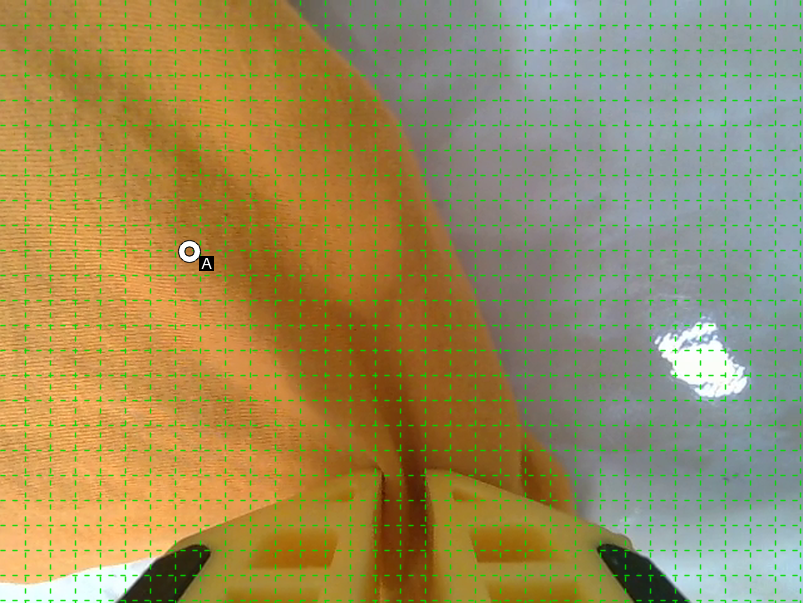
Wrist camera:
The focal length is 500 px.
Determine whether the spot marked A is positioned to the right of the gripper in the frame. no
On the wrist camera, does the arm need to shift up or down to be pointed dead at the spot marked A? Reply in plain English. Head up to aim at the spot marked A.
